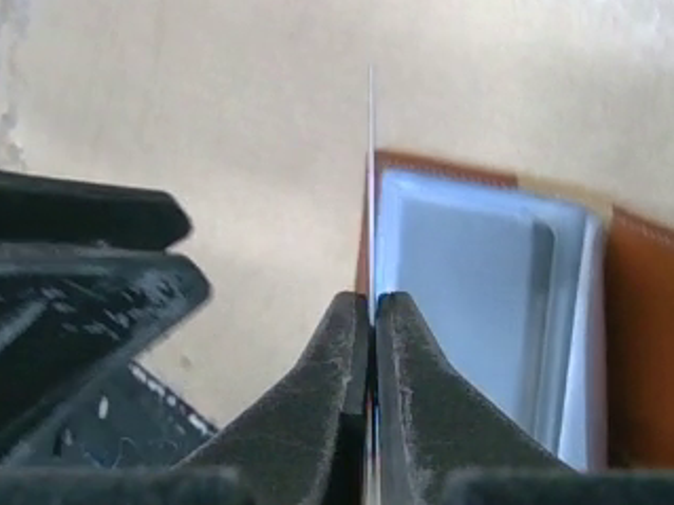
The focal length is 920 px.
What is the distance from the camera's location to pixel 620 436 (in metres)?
0.24

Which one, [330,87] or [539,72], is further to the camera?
[330,87]

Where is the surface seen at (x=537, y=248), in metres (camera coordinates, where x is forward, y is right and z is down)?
(0.243, 0.054, -0.001)

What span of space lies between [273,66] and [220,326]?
11.2 centimetres

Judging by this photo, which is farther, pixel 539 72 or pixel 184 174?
pixel 184 174

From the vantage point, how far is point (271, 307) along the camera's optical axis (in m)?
0.36

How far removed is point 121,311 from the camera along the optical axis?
21.5 cm

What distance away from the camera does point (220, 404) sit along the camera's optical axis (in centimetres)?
39.4

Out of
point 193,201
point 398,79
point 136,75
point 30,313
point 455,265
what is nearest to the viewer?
point 30,313

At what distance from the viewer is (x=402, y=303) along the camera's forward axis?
137 millimetres

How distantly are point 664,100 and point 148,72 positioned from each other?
0.26 m

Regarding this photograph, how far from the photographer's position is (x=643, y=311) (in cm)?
23.3

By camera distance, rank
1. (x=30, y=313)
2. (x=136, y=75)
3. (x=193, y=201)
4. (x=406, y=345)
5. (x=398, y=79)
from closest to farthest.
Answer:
(x=406, y=345)
(x=30, y=313)
(x=398, y=79)
(x=193, y=201)
(x=136, y=75)

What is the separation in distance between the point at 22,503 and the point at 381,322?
93 mm

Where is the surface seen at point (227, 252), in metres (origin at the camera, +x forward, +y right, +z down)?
(0.377, -0.044, 0.000)

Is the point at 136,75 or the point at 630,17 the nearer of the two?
the point at 630,17

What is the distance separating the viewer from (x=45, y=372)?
0.21m

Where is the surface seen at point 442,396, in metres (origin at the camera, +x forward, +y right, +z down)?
(0.098, 0.011, 0.015)

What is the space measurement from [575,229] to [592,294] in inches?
0.69

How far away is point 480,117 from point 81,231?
0.12m

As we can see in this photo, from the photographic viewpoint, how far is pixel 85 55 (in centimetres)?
45.5

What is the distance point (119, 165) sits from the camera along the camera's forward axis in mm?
441

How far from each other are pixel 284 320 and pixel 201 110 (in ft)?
0.31
